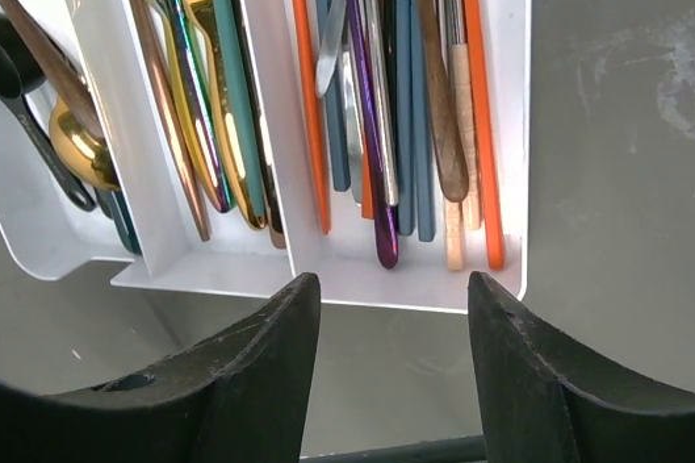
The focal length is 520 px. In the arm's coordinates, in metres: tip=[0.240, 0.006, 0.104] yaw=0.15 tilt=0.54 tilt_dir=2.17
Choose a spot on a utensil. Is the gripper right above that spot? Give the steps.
Utensil: pixel (13, 75)
Going straight down, the gripper lands at: (441, 193)
Offset right in the picture ≈ -0.197 m
Offset up in the picture ≈ 0.043 m
Picture right, in the arm's axes = (cos(yaw), sin(yaw)) = (cos(0.15), sin(0.15)) = (0.989, 0.149)
Picture up, in the arm's axes = (-sin(yaw), cos(yaw)) = (-0.149, 0.989)
Move = offset right × picture right + offset up × picture up = -0.197 × (0.989, 0.149) + 0.043 × (-0.149, 0.989) = (-0.201, 0.013) m
New position = tip + move = (0.240, 0.006) + (-0.201, 0.013) = (0.039, 0.019) m
Distance to move = √((-0.201)² + 0.013²) = 0.201 m
Lined up (within 0.02 m)? 0.201 ≥ 0.02, so no
